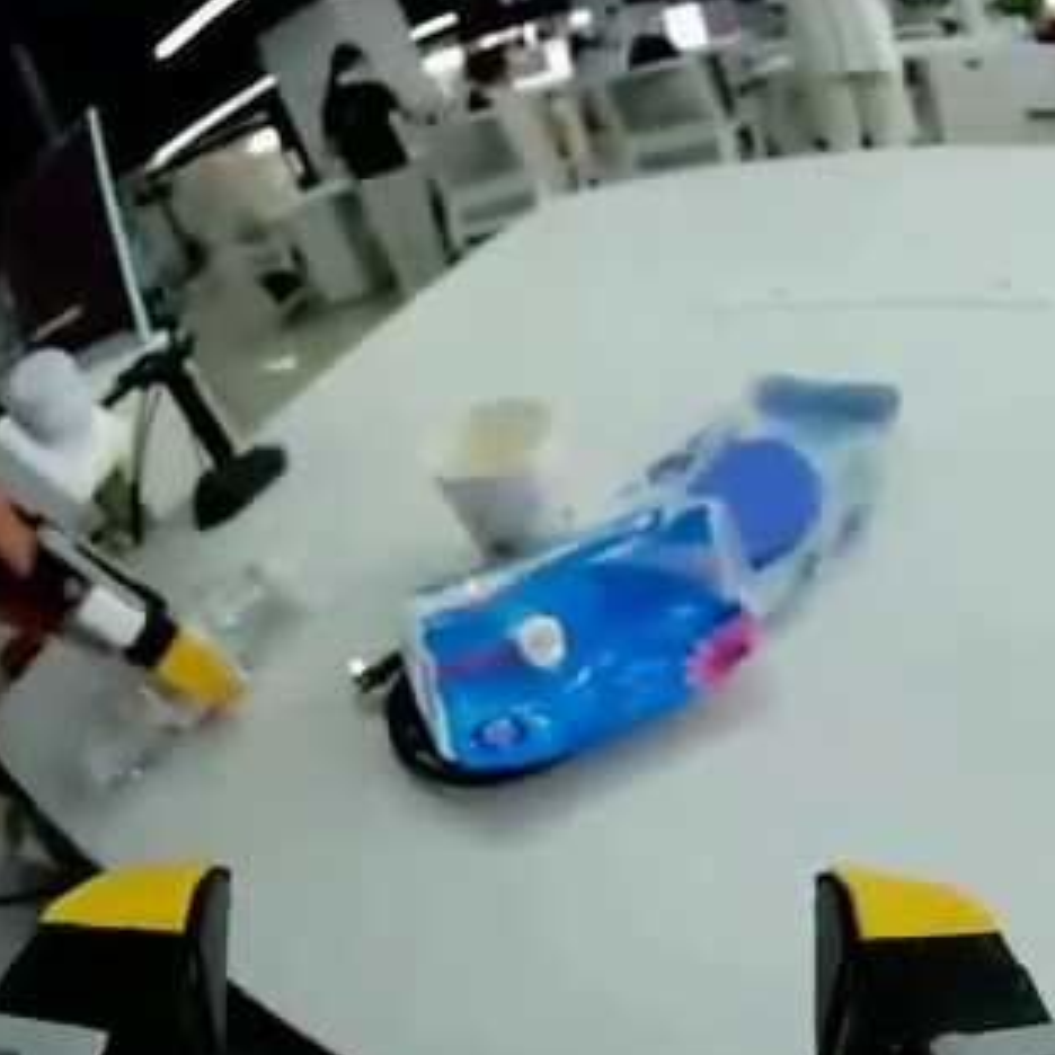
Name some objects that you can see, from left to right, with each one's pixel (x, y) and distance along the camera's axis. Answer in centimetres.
- white chair: [485, 184], 264.2 cm
- white paper cup: [495, 471], 35.8 cm
- blue plastic package: [519, 667], 27.6 cm
- white chair: [661, 116], 240.9 cm
- blue plastic package: [792, 464], 35.1 cm

